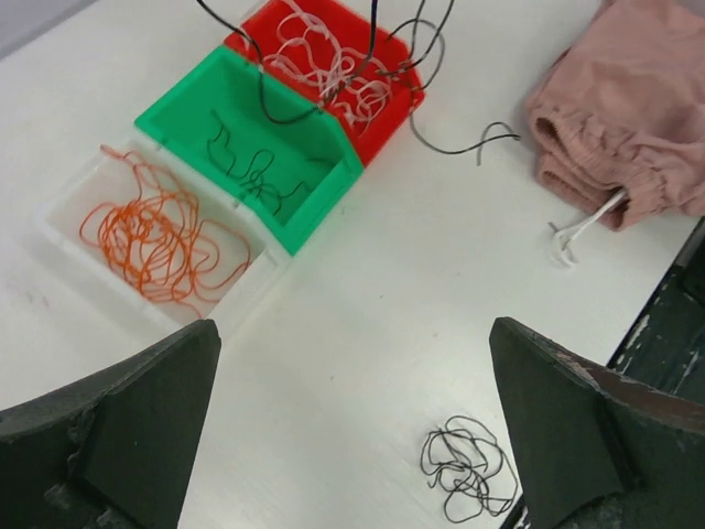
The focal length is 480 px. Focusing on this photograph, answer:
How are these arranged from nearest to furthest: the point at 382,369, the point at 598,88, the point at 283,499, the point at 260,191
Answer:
1. the point at 283,499
2. the point at 382,369
3. the point at 260,191
4. the point at 598,88

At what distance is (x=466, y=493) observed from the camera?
42.3 cm

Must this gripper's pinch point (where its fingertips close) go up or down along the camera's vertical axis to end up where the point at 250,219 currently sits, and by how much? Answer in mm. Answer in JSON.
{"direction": "up", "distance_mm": 57}

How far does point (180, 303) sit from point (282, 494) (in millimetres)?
195

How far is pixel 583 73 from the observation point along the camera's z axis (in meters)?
0.548

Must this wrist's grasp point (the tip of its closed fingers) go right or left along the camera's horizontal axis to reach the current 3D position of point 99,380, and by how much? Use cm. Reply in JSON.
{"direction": "left", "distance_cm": 5.1}

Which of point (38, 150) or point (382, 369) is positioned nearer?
point (382, 369)

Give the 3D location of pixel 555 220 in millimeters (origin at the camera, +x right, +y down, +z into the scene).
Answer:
(226, -48, 523)

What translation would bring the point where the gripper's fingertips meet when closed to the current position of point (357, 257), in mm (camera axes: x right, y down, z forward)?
(5, -26, 339)

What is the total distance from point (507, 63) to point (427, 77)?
0.355ft

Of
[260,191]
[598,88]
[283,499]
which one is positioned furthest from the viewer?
[598,88]

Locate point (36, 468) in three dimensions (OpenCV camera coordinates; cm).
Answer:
(-4.3, 2.8, 6.5)

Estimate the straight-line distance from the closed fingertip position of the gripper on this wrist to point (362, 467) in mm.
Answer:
318

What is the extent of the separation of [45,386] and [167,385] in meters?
0.396

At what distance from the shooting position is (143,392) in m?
0.097

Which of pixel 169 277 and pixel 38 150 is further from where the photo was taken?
pixel 38 150

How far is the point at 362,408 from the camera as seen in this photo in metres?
0.439

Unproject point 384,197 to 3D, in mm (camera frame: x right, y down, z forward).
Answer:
(35, -72, 512)

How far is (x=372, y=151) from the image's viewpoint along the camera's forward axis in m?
0.491

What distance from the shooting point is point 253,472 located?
413mm

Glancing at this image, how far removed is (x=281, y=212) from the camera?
0.490 meters

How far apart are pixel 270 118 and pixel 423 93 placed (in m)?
0.169

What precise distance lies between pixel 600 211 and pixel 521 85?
194 mm

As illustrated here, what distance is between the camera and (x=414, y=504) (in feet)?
1.367

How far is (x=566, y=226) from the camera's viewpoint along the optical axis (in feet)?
1.712

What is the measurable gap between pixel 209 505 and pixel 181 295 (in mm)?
186

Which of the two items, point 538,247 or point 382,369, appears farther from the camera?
point 538,247
